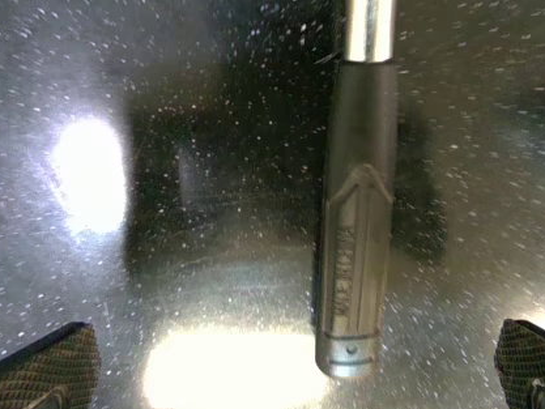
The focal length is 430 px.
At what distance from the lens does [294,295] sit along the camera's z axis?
0.11 m

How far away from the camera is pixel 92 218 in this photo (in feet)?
0.35

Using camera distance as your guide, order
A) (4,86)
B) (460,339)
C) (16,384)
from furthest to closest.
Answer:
(460,339) → (4,86) → (16,384)

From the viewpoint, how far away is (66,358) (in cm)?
8.6

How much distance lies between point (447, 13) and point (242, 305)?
0.09 m

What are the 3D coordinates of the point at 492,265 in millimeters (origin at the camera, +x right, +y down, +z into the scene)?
(58, 16, 110)

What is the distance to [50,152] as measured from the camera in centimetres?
10.1

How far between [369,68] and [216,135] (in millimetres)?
37

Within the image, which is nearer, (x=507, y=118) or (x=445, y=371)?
(x=507, y=118)

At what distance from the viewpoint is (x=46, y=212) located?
0.348 feet

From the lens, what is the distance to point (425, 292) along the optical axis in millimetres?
113

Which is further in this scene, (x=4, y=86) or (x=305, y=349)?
(x=305, y=349)

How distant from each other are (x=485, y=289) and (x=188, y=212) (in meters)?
0.08

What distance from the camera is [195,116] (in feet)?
0.32

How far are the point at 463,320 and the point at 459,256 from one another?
2.0cm

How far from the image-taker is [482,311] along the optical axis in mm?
115

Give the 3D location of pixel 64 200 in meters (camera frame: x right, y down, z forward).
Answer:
(-0.049, -0.001, 0.105)

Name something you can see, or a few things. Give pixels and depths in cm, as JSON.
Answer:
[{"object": "unhung black-handled steel hammer", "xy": [354, 220], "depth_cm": 9.6}]
